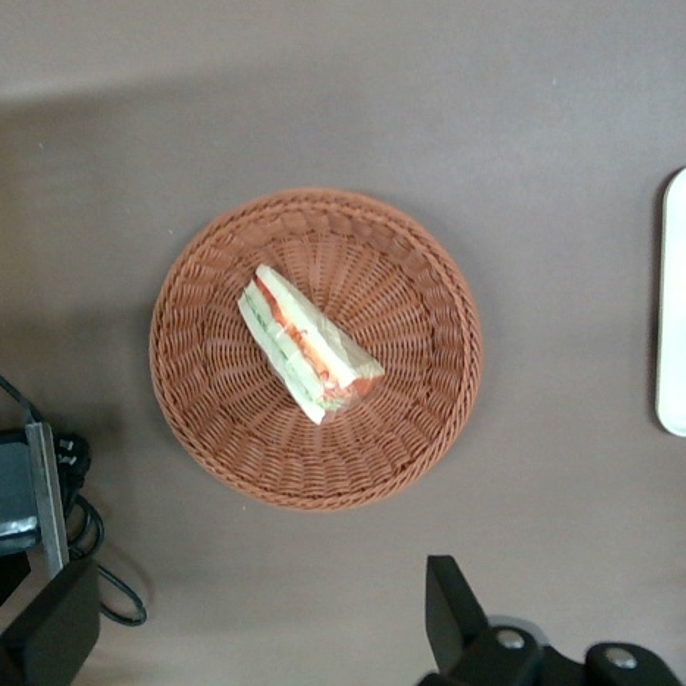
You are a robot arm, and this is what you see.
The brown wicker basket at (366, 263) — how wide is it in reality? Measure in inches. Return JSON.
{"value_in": 12}
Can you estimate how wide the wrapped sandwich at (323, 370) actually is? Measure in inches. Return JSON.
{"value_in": 2}
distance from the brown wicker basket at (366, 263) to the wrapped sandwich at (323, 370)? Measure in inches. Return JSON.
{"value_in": 5}
